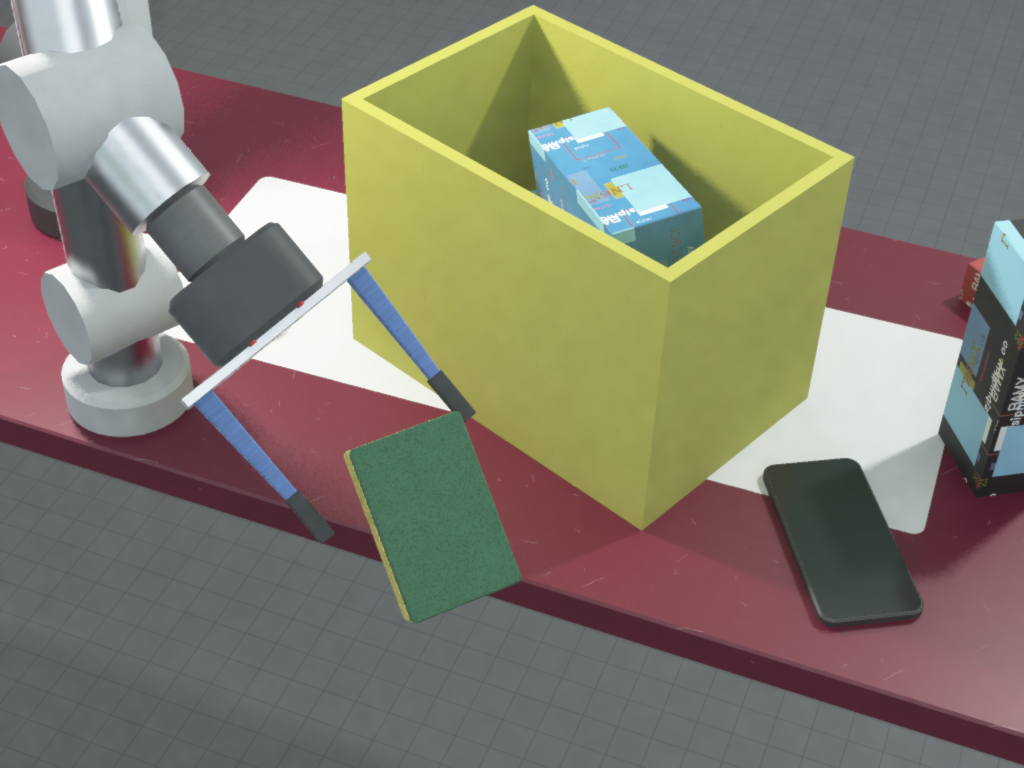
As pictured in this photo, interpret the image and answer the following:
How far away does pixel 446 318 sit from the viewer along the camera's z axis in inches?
47.03

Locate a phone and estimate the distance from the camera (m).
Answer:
[841,543], 1.133 m

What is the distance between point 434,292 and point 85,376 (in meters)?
0.27

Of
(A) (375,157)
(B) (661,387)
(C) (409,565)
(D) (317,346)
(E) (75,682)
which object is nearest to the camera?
(C) (409,565)

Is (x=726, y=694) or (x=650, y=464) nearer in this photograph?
(x=650, y=464)

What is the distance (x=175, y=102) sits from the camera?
895 millimetres

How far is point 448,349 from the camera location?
47.71 inches

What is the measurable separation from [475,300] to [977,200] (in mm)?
1933

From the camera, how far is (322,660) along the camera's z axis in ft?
6.75

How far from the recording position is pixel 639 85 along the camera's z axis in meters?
1.22

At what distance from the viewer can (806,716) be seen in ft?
6.60

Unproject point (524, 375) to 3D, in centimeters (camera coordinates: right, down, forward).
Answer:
(0.9, -0.6, 116.0)

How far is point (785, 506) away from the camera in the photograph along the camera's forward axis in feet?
3.80

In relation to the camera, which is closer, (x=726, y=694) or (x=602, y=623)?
(x=602, y=623)

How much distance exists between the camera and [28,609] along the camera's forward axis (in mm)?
2106

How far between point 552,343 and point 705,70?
7.160 ft

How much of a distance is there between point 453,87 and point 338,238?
22.6cm

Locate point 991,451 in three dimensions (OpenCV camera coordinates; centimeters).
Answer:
(33.9, 4.8, 115.2)
